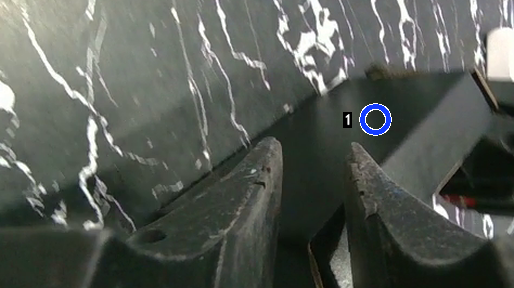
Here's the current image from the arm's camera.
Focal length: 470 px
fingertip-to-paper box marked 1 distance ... 2.3 in
